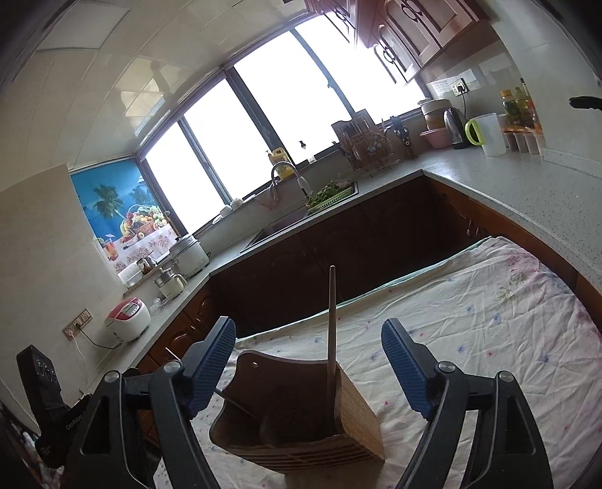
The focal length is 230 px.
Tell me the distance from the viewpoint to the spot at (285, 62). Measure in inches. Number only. 55.0
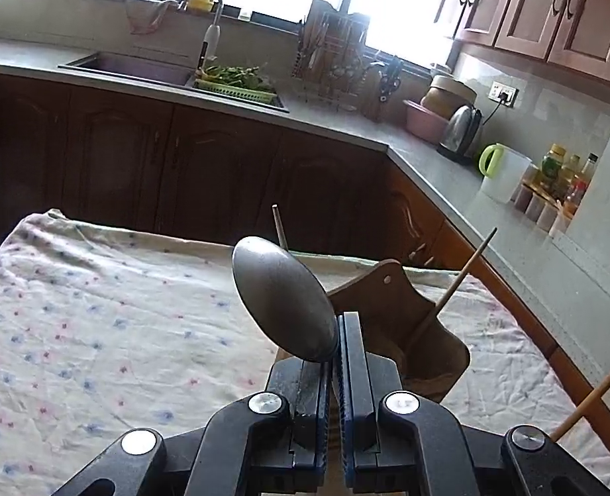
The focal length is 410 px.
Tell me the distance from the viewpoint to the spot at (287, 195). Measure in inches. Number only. 54.4
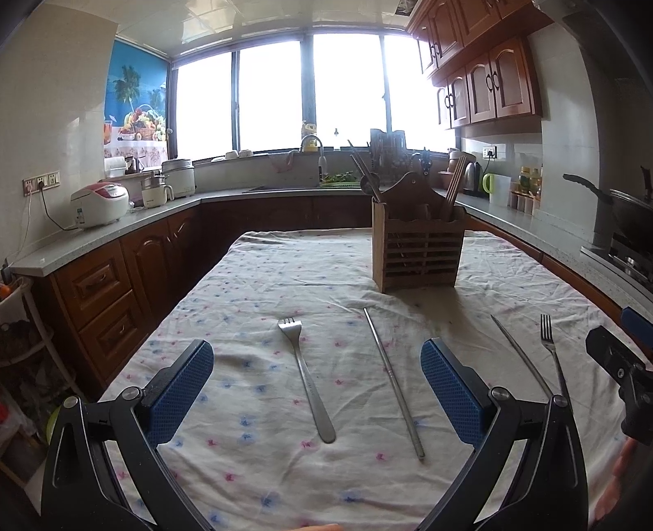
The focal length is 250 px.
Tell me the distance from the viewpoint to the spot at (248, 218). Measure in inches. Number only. 57.3
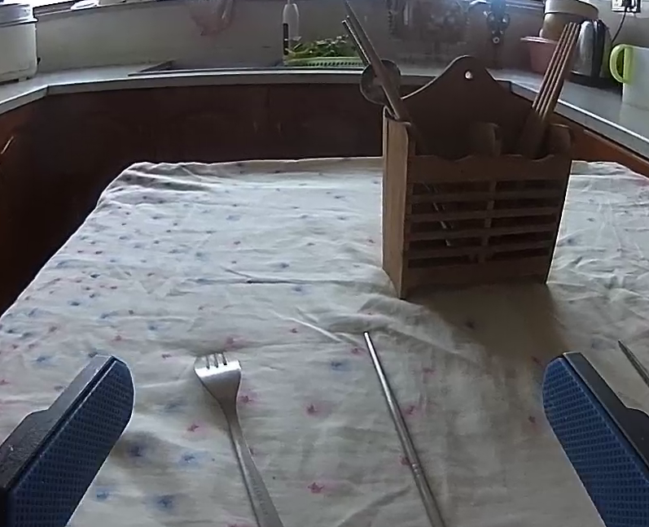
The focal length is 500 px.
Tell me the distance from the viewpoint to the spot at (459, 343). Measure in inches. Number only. 13.4
